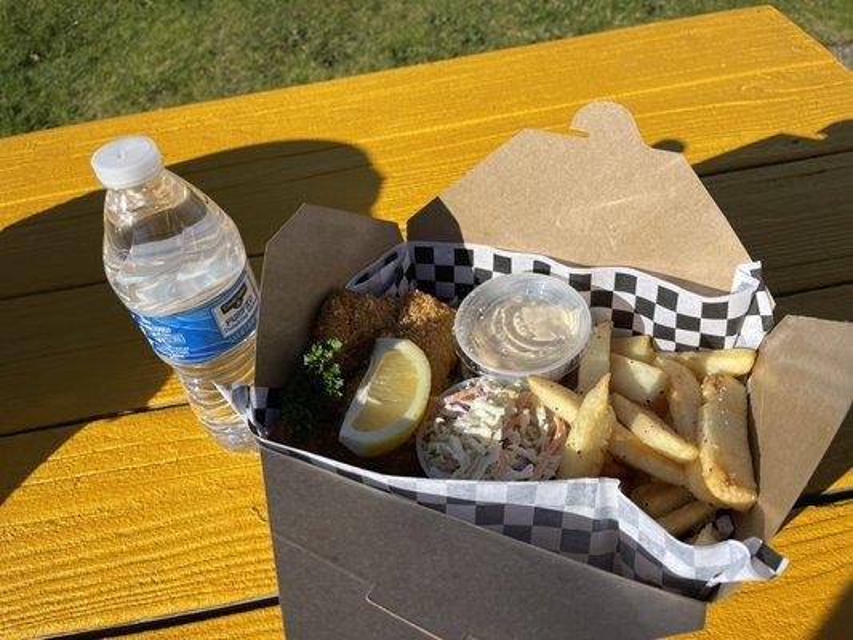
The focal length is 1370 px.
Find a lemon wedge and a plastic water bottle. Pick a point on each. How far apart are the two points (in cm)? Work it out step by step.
Lemon wedge: at (388, 399), depth ≈ 66.1 cm
Plastic water bottle: at (181, 277), depth ≈ 71.5 cm
Difference across the image ≈ 12.5 cm
Depth difference = 71.5 - 66.1 = 5.4 cm
Total distance = sqrt(difference across the image^2 + depth difference^2) = sqrt(12.5^2 + 5.4^2) = 13.6 cm
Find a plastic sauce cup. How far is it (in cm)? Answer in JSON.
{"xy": [522, 327], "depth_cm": 71.3}
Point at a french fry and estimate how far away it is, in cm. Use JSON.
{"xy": [724, 447], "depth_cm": 62.6}
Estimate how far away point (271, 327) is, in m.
0.66
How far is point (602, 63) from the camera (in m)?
0.94
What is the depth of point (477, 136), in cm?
88.9
